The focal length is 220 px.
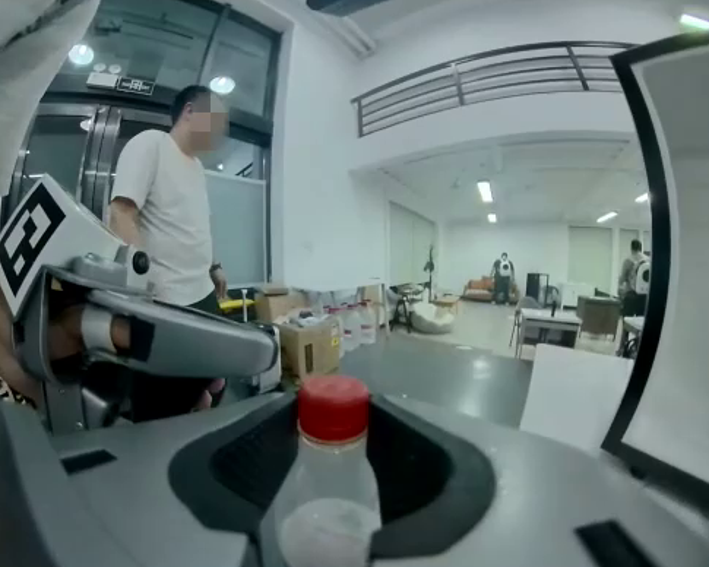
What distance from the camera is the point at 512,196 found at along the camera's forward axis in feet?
13.755

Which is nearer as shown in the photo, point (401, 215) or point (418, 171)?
point (418, 171)

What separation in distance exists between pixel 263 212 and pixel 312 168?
0.816 metres

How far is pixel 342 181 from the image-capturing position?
2987 mm

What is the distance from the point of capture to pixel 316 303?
7.301 ft

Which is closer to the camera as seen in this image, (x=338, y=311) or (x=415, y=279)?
(x=338, y=311)

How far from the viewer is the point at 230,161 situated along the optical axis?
87.51 inches

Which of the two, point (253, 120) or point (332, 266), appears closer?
point (253, 120)

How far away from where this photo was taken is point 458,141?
2142mm

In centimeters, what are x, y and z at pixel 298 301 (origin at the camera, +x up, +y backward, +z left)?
(-18.2, -211.4, 54.9)

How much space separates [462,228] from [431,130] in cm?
516.3

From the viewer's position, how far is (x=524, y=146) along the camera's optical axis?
221.4 cm

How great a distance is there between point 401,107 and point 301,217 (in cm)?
217.2

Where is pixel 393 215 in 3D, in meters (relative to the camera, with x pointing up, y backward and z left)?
(1.444, -4.531, -0.849)

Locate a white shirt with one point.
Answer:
[165,218]

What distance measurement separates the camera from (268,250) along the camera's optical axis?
2.445 metres

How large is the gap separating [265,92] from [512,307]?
7853mm

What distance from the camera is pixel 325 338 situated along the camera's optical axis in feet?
6.154
